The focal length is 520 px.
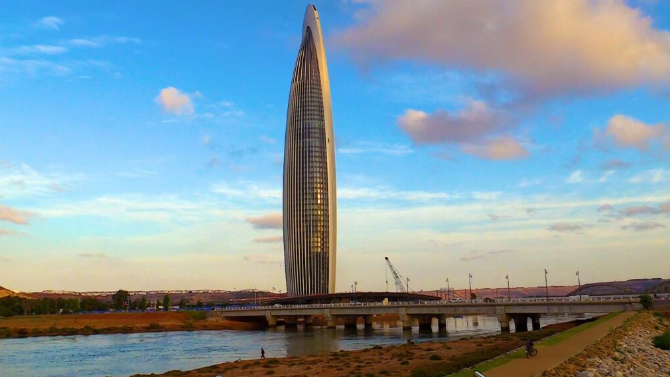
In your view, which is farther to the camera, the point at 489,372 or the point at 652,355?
the point at 652,355

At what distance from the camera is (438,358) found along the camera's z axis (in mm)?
49595

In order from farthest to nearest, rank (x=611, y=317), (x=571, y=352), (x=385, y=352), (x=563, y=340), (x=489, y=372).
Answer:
(x=611, y=317) > (x=385, y=352) > (x=563, y=340) > (x=571, y=352) > (x=489, y=372)

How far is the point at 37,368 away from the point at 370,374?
148 feet

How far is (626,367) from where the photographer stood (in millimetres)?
37648

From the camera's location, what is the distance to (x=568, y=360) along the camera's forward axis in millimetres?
35327

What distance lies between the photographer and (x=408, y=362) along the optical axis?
159ft

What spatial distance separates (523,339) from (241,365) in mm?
36051

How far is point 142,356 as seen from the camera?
242 feet

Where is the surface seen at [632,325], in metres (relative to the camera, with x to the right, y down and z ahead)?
(35.00, 16.12, 60.81)

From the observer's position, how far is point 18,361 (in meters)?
70.2

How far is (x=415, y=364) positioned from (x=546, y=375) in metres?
17.7

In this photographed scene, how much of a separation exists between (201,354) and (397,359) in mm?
35547

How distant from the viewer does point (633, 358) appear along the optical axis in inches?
1631

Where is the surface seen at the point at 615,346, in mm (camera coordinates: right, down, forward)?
(24051, 13580, 44355)

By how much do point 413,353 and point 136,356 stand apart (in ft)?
136

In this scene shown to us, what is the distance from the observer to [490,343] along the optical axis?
64.9 metres

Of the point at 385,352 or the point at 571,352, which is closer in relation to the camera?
the point at 571,352

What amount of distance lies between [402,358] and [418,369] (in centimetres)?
1124

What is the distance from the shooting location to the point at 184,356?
72.6 metres

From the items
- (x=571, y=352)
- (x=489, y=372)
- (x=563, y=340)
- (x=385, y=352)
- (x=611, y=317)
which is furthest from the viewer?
(x=611, y=317)

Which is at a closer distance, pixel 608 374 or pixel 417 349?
pixel 608 374

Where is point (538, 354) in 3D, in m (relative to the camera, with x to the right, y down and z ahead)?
(15.82, 12.84, 40.11)
